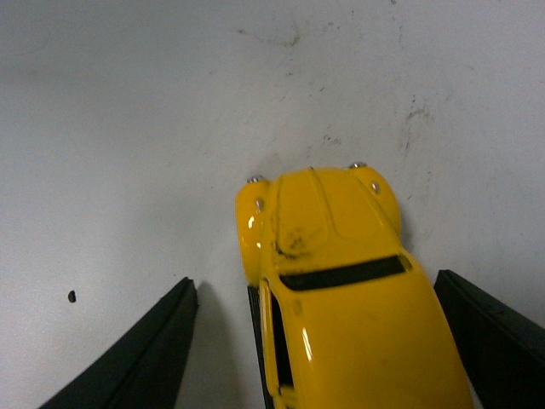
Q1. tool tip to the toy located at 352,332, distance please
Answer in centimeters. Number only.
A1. 3.0

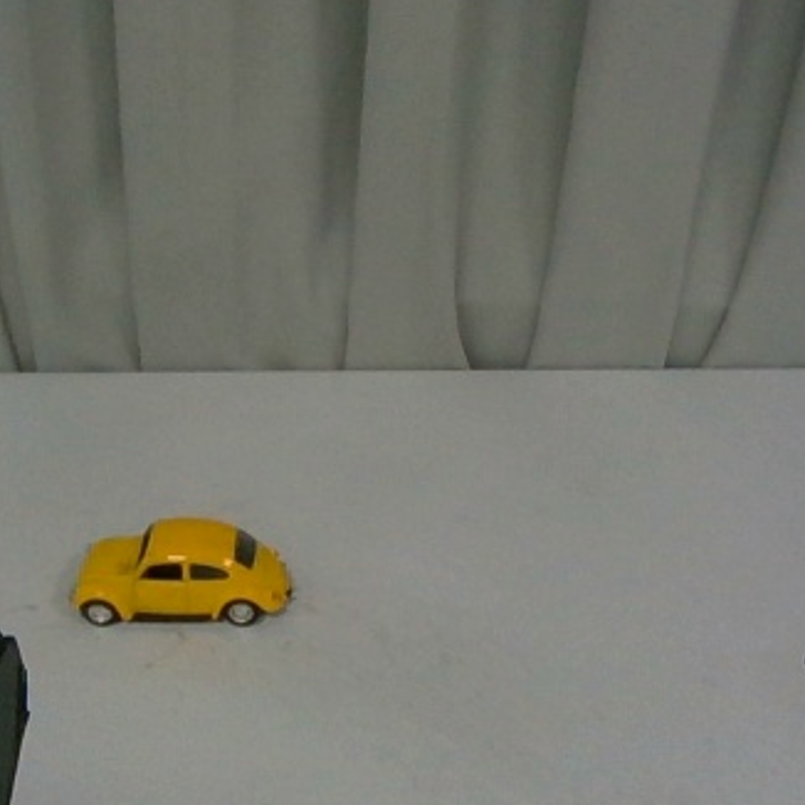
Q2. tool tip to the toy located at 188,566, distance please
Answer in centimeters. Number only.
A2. 35.4

